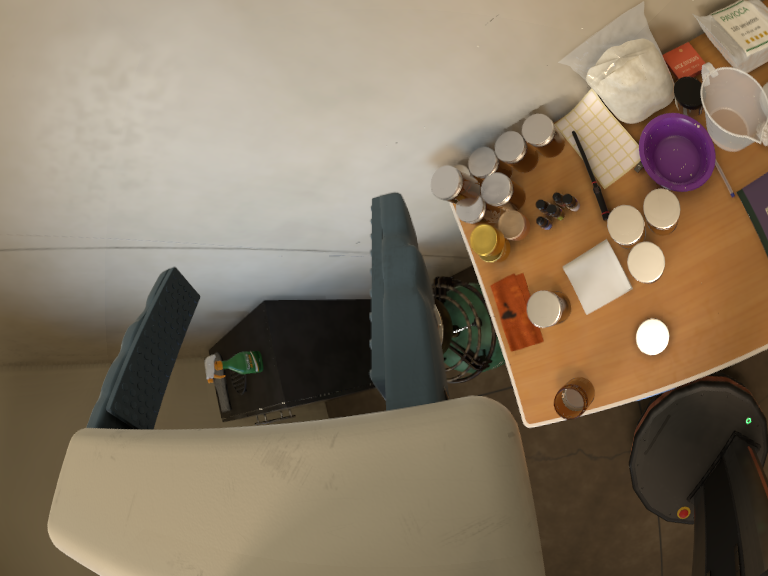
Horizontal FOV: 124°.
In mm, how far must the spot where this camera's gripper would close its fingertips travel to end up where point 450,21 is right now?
438

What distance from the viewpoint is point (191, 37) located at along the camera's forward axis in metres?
0.309

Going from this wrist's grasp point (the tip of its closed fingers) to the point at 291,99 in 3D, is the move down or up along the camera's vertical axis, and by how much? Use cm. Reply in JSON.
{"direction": "up", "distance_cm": 25.5}

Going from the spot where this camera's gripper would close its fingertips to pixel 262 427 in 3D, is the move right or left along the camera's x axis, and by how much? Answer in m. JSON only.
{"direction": "left", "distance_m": 0.022}

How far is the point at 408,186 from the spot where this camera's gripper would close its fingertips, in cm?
70.5

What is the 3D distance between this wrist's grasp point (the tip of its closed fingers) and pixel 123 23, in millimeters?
419

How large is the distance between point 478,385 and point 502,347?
860 mm

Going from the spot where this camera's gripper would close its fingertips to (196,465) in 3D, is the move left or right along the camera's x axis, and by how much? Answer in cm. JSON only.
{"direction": "left", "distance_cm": 3.5}

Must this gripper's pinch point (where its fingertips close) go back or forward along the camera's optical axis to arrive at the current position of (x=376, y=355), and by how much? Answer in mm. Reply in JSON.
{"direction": "back", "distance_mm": 56}

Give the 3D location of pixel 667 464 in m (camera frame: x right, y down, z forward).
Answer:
(0.883, 0.550, 0.762)

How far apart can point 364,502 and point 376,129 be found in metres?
0.625

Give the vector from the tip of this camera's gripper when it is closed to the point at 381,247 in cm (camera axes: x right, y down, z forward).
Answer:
(0.1, 1.4, -3.1)

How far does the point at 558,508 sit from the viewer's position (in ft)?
3.983

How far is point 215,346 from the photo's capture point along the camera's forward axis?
1671 millimetres

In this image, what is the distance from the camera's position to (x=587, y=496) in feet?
3.715

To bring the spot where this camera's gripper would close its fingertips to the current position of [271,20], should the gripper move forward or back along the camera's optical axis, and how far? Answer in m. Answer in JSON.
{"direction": "forward", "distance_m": 0.195}

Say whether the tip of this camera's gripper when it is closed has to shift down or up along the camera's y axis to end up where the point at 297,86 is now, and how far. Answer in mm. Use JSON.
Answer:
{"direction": "up", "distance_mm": 265}

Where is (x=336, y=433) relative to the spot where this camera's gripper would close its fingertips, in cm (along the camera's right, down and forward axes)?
(-0.6, 5.0, -7.9)

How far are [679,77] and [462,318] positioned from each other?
969 millimetres

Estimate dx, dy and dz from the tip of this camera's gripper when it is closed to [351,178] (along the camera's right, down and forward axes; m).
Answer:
(-0.066, -0.202, 0.580)
